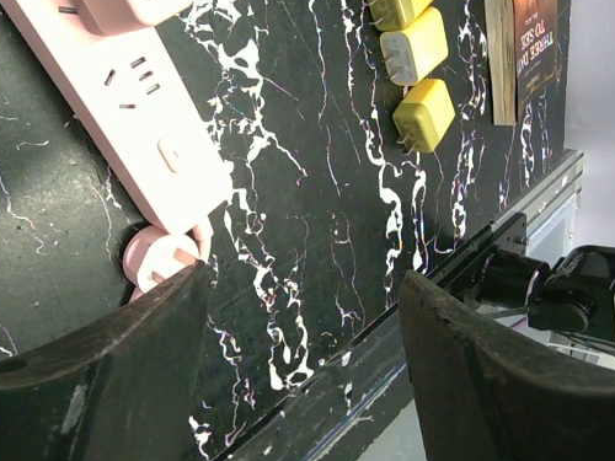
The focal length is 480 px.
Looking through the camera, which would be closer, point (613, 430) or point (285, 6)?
point (613, 430)

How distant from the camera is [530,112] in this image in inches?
21.82

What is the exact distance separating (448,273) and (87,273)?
1.187 ft

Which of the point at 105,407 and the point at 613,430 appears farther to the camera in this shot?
the point at 105,407

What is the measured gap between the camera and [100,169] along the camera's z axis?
9.06 inches

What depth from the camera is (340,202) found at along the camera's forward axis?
1.172ft

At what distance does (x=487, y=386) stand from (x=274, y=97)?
0.803 feet

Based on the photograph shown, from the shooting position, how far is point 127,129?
20.6cm

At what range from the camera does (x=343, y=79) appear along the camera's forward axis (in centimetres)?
33.0

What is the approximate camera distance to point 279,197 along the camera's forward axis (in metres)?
0.315

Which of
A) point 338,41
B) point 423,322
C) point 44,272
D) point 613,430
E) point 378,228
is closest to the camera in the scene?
point 613,430

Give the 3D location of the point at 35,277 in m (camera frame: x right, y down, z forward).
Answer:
(-0.125, 0.021, 0.221)

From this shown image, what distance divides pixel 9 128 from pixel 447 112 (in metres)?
0.304

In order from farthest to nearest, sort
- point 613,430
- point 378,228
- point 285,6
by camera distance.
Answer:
point 378,228
point 285,6
point 613,430

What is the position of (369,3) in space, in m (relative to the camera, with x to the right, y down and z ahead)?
(0.043, -0.156, 0.325)

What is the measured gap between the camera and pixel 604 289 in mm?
425

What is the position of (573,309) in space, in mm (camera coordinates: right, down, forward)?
(245, 72, 444)

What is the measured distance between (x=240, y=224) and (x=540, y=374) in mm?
243

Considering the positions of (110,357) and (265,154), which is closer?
(110,357)

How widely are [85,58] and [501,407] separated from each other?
19.0 centimetres

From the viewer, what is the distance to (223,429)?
0.328 metres

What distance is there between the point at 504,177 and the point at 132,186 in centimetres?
44.7

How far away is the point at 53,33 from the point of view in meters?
0.178
